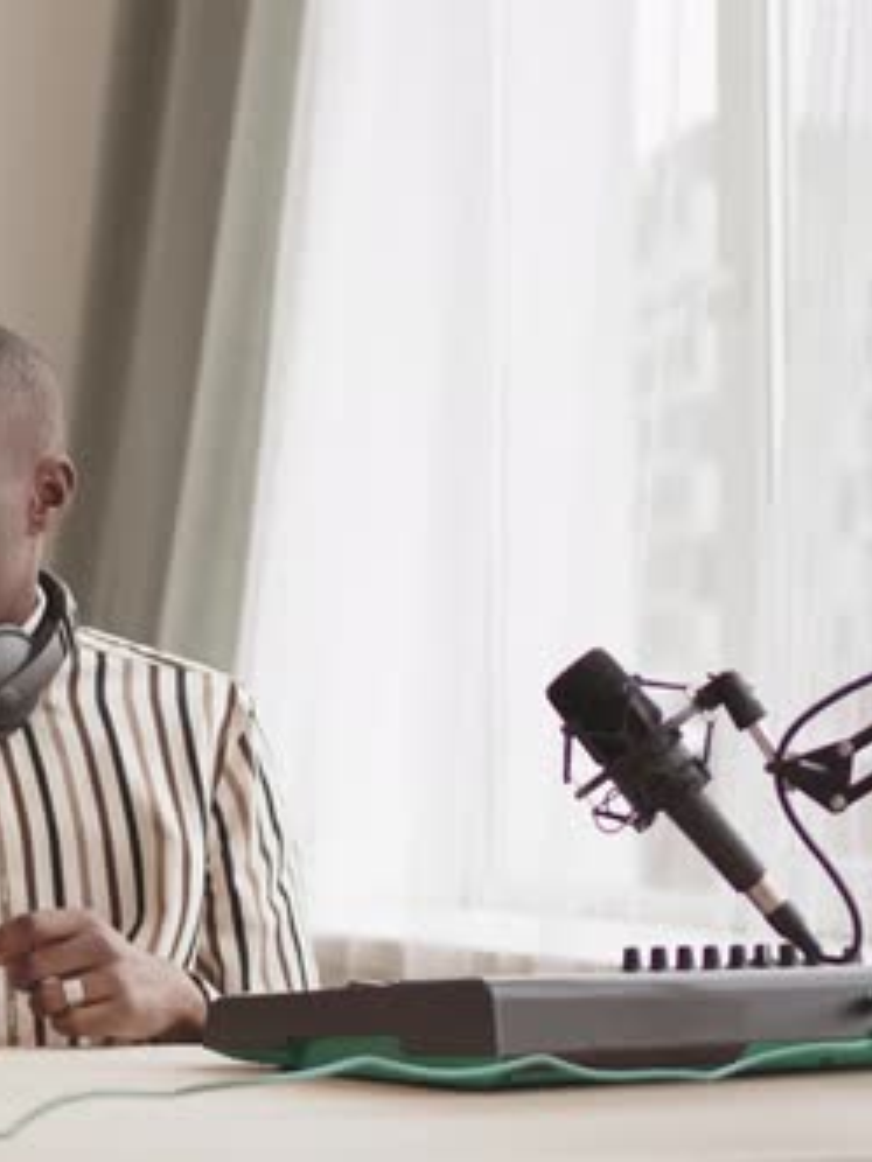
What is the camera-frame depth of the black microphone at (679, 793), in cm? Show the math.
Opposite edges: (568, 665), (827, 959)
Real span across the view ≈ 19.2 cm
Apparent span = sqrt((827 - 568)^2 + (959 - 665)^2) = 392 px
Focal length ≈ 2700 px
Depth = focal length * real span / apparent span = 2700 * 19.2 / 392 = 132.2 cm
